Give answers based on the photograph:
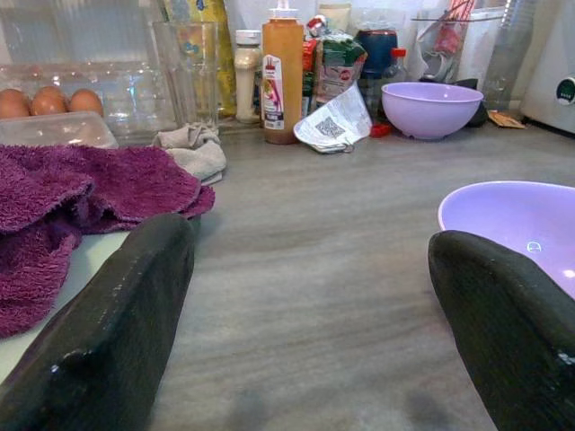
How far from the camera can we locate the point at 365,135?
1.724 feet

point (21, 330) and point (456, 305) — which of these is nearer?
point (456, 305)

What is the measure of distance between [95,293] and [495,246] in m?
0.082

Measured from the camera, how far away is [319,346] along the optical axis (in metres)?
0.198

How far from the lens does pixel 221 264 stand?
260 mm

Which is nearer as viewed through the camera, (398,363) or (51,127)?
(398,363)

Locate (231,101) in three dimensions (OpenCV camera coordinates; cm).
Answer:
(-9.2, -17.5, 56.9)

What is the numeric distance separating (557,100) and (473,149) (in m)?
0.174

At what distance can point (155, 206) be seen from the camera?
267 mm

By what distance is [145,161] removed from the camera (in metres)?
0.290

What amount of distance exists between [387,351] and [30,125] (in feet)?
1.455

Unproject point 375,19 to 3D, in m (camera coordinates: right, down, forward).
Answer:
(0.137, -0.315, 0.587)

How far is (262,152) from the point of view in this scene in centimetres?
46.5

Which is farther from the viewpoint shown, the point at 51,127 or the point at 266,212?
the point at 51,127

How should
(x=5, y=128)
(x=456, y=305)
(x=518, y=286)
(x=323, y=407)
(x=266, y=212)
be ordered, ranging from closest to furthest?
(x=518, y=286) < (x=456, y=305) < (x=323, y=407) < (x=266, y=212) < (x=5, y=128)

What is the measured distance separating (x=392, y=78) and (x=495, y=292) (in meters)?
0.564

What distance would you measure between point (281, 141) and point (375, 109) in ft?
0.573

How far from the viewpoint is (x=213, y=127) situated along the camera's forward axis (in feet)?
1.667

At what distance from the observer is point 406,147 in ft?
1.611

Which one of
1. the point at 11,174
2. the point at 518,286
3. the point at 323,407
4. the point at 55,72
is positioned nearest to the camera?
the point at 518,286

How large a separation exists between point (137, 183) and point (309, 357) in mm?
185

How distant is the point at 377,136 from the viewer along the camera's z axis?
1.723 ft

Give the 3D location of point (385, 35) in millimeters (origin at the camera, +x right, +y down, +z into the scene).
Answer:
(149, -278, 566)
